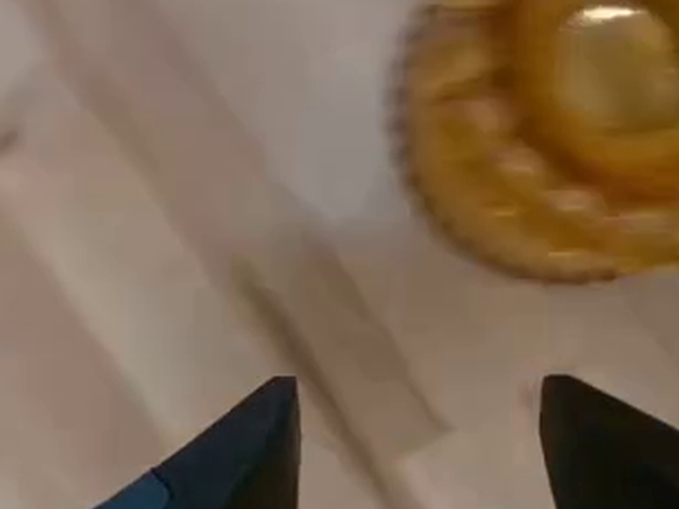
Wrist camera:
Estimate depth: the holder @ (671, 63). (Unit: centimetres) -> around 13.2 centimetres
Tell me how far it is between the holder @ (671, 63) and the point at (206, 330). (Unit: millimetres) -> around 108 millimetres
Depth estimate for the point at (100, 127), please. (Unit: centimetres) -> around 15.8 centimetres
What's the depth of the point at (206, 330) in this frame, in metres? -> around 0.159 metres
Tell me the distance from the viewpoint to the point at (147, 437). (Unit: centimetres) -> around 16.5 centimetres
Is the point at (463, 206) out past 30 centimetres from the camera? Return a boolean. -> false
